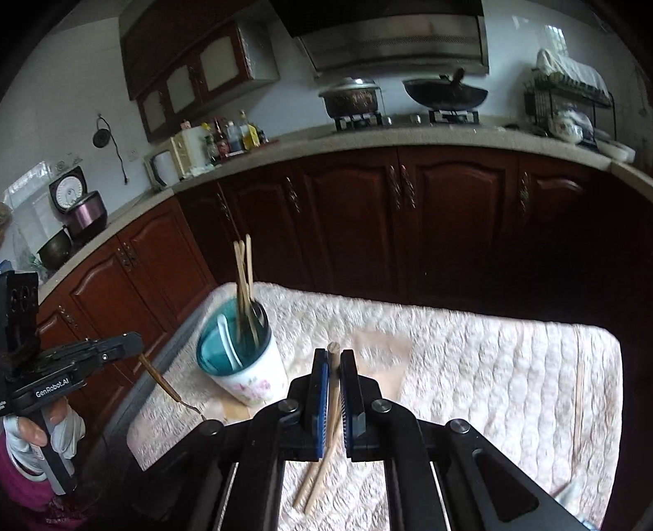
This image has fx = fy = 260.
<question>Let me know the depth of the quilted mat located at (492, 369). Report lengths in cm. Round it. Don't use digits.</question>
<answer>Twenty-nine centimetres.</answer>
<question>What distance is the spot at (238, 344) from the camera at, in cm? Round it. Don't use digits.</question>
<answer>Thirty-five centimetres.</answer>
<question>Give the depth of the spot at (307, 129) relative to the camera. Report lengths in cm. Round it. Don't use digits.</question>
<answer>One hundred thirty-three centimetres.</answer>
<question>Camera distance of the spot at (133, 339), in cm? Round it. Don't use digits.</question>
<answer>Seventeen centimetres.</answer>
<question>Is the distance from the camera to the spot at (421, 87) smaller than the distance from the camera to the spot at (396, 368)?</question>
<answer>No.</answer>
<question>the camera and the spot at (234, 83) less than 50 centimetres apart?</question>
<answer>No.</answer>
